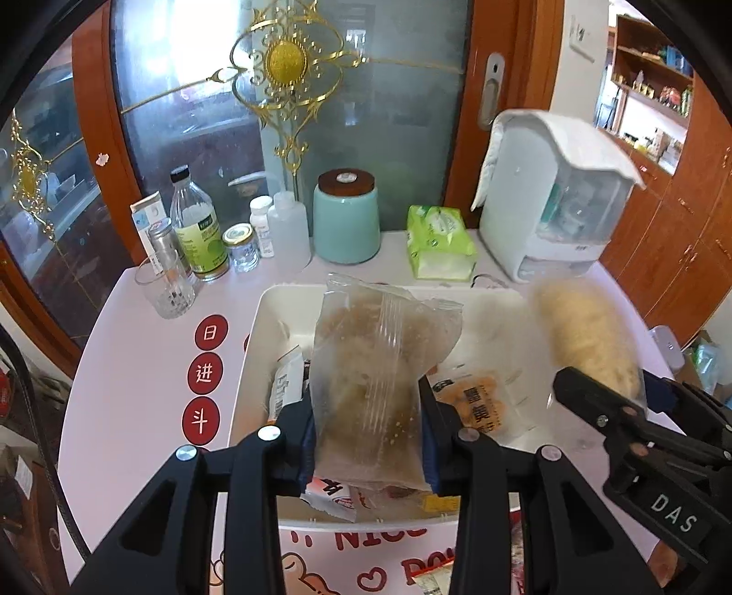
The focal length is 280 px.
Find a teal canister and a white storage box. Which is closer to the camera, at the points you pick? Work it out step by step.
Teal canister: pixel (347, 216), depth ~ 39.1 cm
White storage box: pixel (556, 202), depth ~ 33.1 cm
Comparison: 33.1 < 39.1
Closer: white storage box
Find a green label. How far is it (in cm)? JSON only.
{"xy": [198, 229], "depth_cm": 35.5}
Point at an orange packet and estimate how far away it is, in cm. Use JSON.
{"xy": [478, 403], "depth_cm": 26.4}
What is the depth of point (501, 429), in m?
0.25
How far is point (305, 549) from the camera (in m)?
0.20
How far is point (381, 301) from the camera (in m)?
0.11
